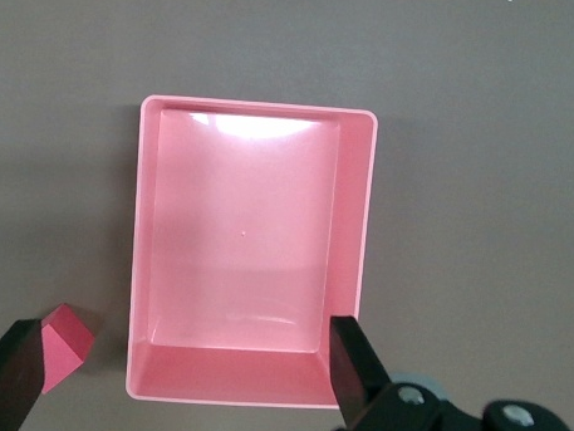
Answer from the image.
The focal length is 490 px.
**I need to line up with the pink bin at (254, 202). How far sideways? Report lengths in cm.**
About 5.8 cm to the right.

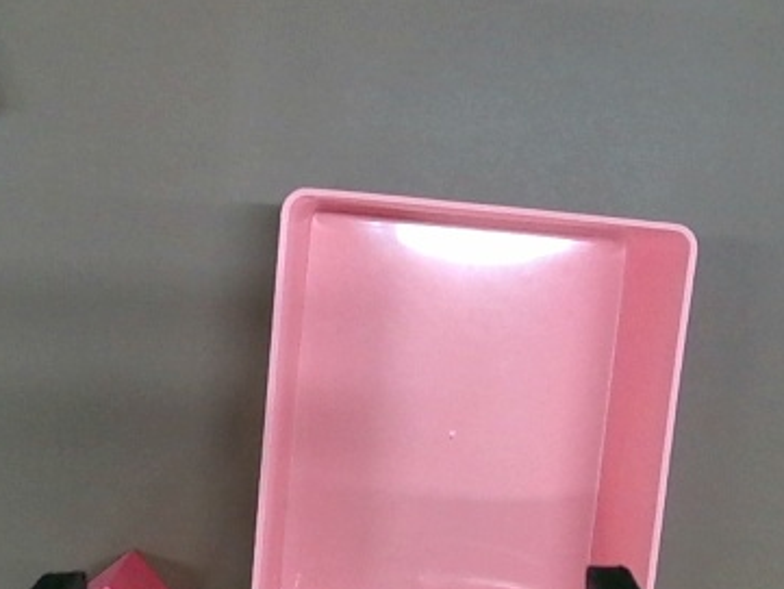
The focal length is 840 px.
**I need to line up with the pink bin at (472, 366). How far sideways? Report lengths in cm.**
About 6.9 cm to the right.

